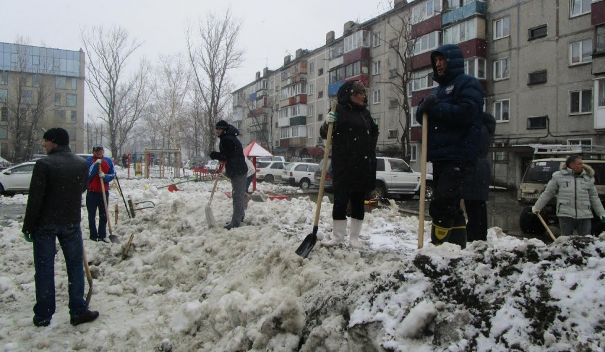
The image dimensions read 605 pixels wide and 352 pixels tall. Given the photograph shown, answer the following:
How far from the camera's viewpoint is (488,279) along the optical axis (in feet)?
7.36

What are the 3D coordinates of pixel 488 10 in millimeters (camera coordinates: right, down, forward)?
(11827, -10511, 25938)

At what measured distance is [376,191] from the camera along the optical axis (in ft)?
52.3

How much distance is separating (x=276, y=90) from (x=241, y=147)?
172 feet

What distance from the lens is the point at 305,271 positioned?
328 cm

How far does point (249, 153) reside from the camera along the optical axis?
1481 cm

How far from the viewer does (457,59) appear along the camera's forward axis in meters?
3.55

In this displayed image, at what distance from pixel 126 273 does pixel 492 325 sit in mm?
4449

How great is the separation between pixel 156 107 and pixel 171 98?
5.26 metres

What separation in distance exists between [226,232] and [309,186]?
53.0 ft

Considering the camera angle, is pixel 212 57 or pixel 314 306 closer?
pixel 314 306

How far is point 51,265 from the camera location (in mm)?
3812

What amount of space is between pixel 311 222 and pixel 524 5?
24491 mm

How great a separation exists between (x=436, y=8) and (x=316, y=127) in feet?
65.4

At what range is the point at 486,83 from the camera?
26.2 meters

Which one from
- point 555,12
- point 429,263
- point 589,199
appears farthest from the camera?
point 555,12

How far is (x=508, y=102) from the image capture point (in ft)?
82.0

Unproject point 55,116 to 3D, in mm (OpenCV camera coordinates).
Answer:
(-39781, -9648, 65562)

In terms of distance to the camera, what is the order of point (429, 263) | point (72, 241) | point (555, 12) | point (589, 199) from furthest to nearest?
point (555, 12) → point (589, 199) → point (72, 241) → point (429, 263)

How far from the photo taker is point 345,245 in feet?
13.5

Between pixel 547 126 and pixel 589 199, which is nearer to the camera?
pixel 589 199

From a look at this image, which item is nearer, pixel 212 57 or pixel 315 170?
pixel 315 170

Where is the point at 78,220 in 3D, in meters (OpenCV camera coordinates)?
(-2.22, 0.44, 4.05)
